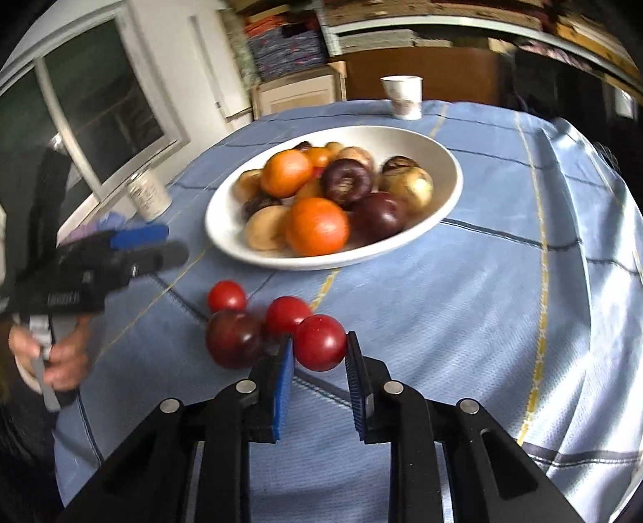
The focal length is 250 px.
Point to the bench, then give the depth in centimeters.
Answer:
(463, 291), 15.4 centimeters

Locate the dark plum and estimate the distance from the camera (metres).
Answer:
[234, 338], 0.135 metres

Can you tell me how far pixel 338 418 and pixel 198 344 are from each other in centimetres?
12.4

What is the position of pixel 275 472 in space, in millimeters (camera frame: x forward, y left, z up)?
(102, 25, -115)

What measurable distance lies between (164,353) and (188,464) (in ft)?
0.533

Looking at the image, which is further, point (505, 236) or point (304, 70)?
point (304, 70)

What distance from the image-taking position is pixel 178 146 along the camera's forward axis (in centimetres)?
121.0

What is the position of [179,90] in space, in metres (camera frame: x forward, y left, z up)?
(1.050, 0.812, 1.003)

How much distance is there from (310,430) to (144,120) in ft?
5.376

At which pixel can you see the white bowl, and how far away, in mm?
(451, 192), 176 mm

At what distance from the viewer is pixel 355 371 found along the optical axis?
3.55 inches

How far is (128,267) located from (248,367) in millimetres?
95

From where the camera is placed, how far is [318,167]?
247 mm

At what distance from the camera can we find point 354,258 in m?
0.153

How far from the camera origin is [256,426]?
0.062m

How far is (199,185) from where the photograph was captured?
42.3 cm

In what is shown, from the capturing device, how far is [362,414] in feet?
0.230

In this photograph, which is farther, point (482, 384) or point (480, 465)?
point (482, 384)

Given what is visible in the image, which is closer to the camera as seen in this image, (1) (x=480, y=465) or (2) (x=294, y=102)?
(1) (x=480, y=465)

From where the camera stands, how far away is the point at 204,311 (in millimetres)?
201
